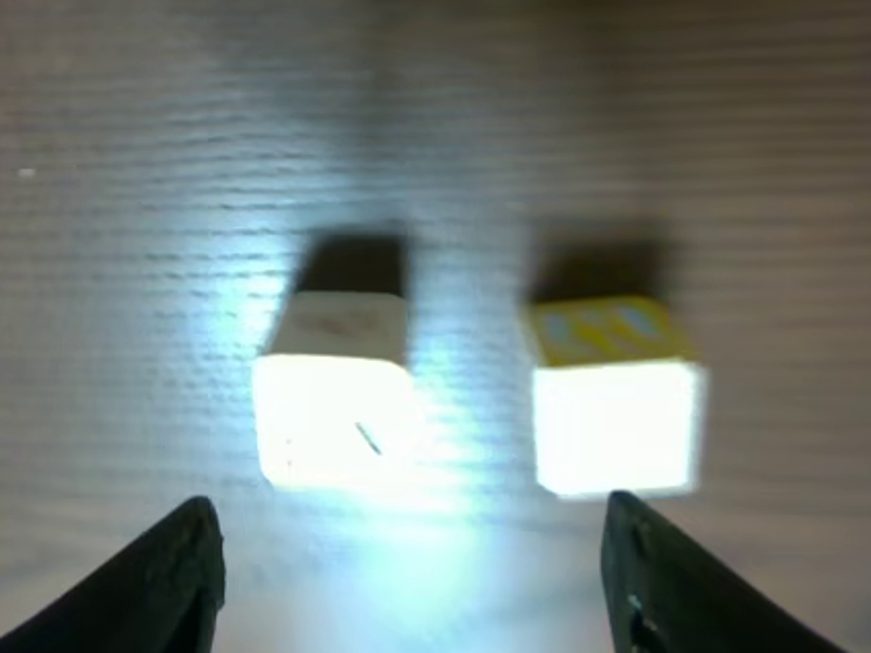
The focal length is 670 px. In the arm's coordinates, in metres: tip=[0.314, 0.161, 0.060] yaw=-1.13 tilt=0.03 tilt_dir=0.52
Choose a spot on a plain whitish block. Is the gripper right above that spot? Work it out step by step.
Plain whitish block: pixel (334, 384)
Where the gripper would land: (400, 402)
Gap right in the image ≈ -0.012 m
Gap up in the image ≈ 0.005 m
Image right, in the arm's axes = (cos(yaw), sin(yaw)) = (cos(-1.13), sin(-1.13)) = (0.427, -0.904)
Image up, in the arm's axes = (-sin(yaw), cos(yaw)) = (0.904, 0.427)
Move = gap right · image right + gap up · image up = -0.012 · (0.427, -0.904) + 0.005 · (0.904, 0.427) = (-0.001, 0.013) m
Target = tip + move = (0.314, 0.161) + (-0.001, 0.013) = (0.313, 0.174) m
Distance to move = √((-0.001)² + 0.013²) = 0.013 m
Lined up (within 0.02 m)? 0.013 < 0.02, so yes
